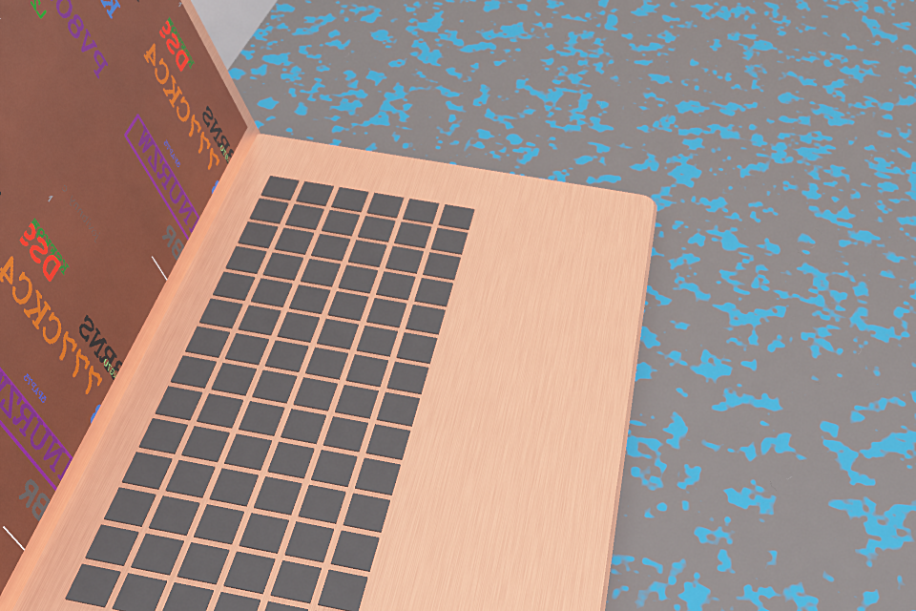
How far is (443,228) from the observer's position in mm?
638

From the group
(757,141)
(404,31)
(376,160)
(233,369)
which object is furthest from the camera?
(404,31)

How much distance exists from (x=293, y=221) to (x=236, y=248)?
34mm

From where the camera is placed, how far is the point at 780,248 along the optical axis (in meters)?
0.658

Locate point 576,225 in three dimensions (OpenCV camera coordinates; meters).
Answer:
(0.062, -0.041, 0.645)

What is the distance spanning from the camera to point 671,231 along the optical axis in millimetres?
664

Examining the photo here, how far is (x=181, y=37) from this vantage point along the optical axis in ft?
2.051

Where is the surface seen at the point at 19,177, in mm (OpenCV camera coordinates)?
(-177, -52, 503)

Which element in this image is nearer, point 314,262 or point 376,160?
point 314,262

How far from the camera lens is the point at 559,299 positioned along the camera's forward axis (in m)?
0.607

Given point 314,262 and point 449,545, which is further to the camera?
point 314,262

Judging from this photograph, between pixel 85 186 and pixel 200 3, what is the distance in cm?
45.1

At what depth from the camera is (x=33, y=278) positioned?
1.655ft

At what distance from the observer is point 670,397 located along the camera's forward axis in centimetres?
58.1

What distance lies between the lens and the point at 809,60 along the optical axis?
78.4cm

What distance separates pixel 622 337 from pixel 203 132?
237 millimetres

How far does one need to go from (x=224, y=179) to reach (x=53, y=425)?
0.620 feet
